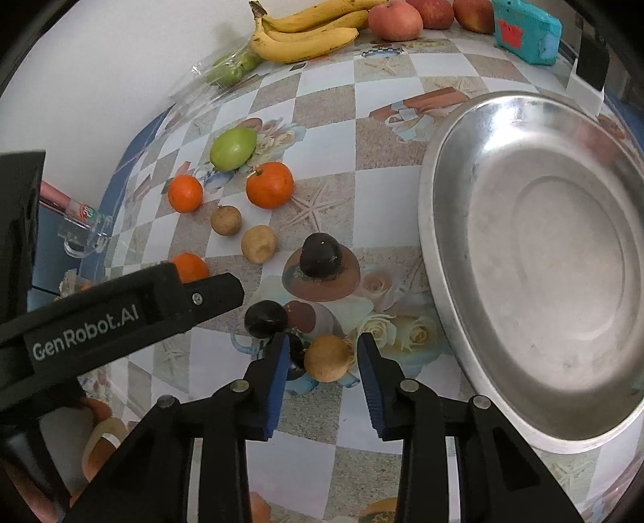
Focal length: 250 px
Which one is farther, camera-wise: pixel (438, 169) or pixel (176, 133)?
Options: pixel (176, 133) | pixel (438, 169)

pixel (176, 133)

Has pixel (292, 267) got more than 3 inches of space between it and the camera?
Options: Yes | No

Yes

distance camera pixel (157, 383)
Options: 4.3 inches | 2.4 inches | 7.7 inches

7.7 inches

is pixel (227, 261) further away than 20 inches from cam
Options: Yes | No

No

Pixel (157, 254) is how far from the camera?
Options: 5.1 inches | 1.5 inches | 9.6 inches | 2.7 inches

9.6 inches

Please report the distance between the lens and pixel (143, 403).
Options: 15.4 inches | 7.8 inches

7.8 inches

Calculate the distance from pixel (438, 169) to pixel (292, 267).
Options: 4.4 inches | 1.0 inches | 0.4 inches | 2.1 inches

4.4 inches

